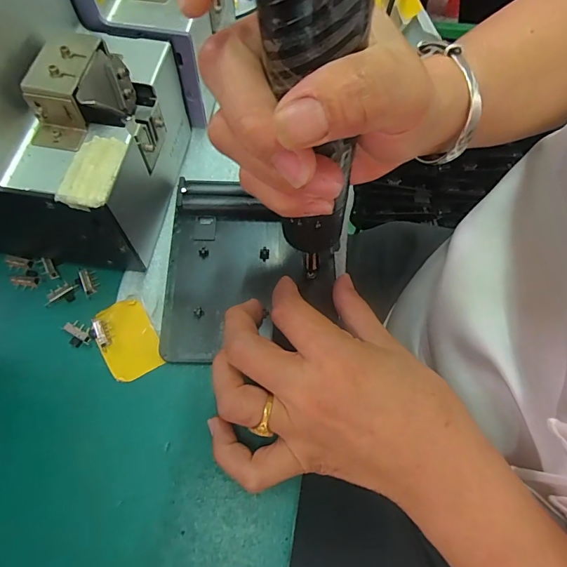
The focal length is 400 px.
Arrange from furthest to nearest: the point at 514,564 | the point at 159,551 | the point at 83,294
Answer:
1. the point at 83,294
2. the point at 159,551
3. the point at 514,564

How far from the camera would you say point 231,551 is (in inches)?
8.02

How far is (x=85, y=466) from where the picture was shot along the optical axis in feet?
0.725

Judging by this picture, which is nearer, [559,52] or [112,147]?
[112,147]

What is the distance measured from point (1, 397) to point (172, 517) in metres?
0.124

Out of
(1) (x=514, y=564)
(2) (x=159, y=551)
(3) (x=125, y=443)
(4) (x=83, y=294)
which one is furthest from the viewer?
(4) (x=83, y=294)

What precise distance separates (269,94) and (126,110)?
4.82 inches

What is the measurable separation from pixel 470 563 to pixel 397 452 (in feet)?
0.190

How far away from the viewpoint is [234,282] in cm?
26.6

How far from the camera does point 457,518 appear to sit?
18.1 centimetres

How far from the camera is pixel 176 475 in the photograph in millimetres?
218

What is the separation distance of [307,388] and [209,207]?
0.488 feet

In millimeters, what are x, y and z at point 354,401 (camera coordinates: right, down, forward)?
(33, 55, 185)

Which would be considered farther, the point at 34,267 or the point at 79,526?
the point at 34,267

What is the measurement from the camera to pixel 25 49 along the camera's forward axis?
0.664 feet

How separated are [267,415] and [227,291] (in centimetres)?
9.3

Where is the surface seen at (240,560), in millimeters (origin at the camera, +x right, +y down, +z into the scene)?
(-22, 140, 202)

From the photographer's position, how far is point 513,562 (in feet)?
0.572

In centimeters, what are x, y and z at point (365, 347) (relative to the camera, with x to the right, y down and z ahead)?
(4.0, 3.1, 19.4)

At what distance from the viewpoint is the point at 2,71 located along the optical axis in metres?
0.195

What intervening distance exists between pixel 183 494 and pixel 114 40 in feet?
0.892

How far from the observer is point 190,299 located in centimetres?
25.8

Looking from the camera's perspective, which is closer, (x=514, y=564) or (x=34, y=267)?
(x=514, y=564)
